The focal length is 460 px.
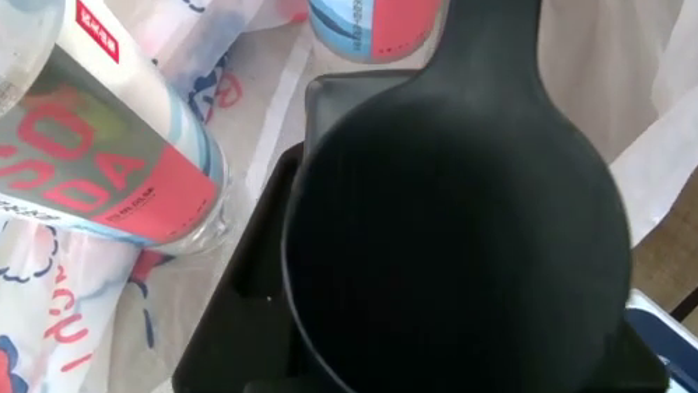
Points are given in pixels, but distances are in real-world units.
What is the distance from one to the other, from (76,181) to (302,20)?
171mm

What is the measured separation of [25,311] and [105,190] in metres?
0.104

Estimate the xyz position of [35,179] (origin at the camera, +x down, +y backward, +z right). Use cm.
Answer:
(-0.4, -9.4, -6.5)

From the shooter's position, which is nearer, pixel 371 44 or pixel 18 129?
pixel 18 129

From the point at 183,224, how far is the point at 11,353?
0.275 ft

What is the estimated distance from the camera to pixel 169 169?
0.438ft

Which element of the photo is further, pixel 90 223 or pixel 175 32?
pixel 175 32

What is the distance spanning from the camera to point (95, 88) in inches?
3.61

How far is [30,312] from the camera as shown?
0.180 meters

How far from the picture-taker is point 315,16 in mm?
180

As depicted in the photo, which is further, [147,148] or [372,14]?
[372,14]

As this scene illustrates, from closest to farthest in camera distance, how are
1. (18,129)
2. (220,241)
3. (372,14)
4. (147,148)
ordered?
(18,129), (147,148), (372,14), (220,241)

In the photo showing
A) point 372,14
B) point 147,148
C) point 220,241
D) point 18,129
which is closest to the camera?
point 18,129

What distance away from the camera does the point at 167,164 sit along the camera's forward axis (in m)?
0.131

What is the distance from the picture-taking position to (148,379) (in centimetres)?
20.7

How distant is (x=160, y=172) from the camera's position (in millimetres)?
129

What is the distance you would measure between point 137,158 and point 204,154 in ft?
0.146

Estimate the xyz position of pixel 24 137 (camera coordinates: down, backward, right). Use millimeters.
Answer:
(-11, -83, -60)

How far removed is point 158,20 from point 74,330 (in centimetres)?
13.8

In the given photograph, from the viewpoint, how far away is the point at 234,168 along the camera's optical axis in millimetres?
233

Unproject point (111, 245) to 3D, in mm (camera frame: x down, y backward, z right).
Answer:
(22, -209, -109)

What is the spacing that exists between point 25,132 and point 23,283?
0.414 ft

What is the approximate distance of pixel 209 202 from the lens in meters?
0.174
